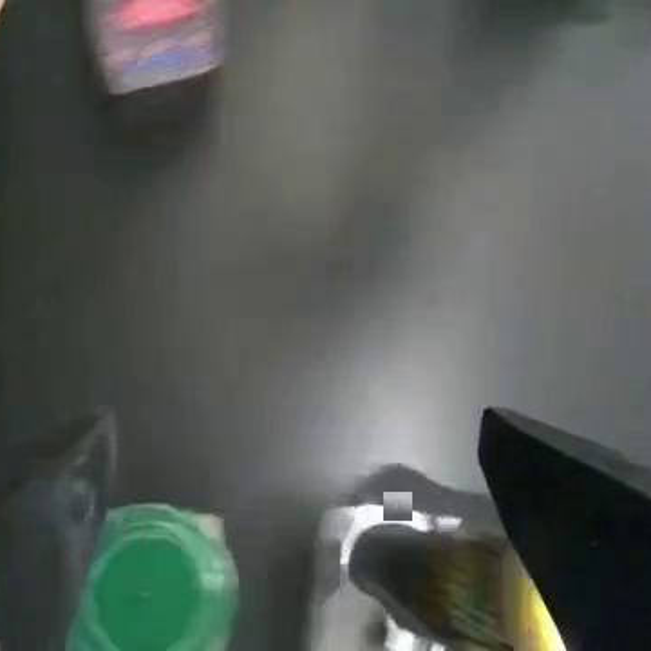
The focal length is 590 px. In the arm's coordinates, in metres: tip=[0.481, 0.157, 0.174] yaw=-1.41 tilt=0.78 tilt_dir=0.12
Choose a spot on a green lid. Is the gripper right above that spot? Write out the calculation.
Green lid: pixel (143, 583)
Where the gripper would land: (256, 519)
Error right in the picture ≈ -0.035 m
Error up in the picture ≈ -0.027 m
Picture right, in the arm's axes = (cos(yaw), sin(yaw)) = (cos(-1.41), sin(-1.41)) = (0.160, -0.987)
Picture up, in the arm's axes = (-sin(yaw), cos(yaw)) = (0.987, 0.160)
Move = error right × picture right + error up × picture up = -0.035 × (0.160, -0.987) + (-0.027) × (0.987, 0.160) = (-0.032, 0.030) m
Target = tip + move = (0.481, 0.157) + (-0.032, 0.030) = (0.449, 0.187) m
Distance to move = √((-0.032)² + 0.030²) = 0.044 m
Lined up (within 0.02 m)? 0.044 ≥ 0.02, so no
